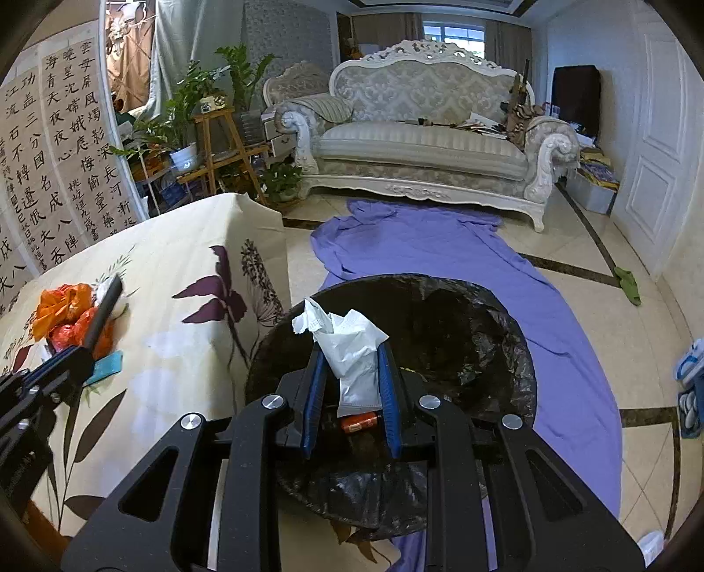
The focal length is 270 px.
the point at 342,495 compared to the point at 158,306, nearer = the point at 342,495
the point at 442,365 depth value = 33.7 centimetres
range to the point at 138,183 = 105.5 centimetres
